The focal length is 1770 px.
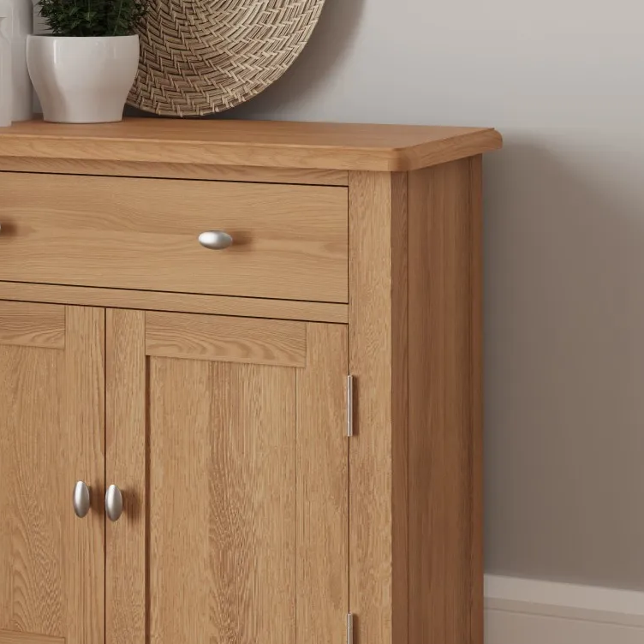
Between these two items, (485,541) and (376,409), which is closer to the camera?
(376,409)

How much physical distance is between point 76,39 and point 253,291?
0.47 m

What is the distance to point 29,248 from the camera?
7.84ft

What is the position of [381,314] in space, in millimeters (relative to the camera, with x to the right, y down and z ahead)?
(74, -9, 2226)

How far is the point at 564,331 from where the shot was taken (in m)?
2.58

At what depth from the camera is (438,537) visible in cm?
244

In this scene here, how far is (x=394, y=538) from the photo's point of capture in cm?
227

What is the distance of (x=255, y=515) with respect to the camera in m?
2.34

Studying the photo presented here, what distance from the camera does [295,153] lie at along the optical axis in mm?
2205

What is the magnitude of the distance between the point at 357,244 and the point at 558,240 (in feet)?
1.48

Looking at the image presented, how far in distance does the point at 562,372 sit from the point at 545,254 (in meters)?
0.17

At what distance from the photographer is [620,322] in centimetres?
255

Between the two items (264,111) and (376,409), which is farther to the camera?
(264,111)

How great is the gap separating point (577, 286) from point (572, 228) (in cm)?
8

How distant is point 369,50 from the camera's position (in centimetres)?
263

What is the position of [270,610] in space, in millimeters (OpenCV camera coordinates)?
(-69, 381, 2347)

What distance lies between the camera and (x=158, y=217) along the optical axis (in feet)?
7.61

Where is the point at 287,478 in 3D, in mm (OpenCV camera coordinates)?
(-46, 204, 2317)

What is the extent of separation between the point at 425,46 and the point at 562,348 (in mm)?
483

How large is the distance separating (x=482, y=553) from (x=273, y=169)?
2.31ft
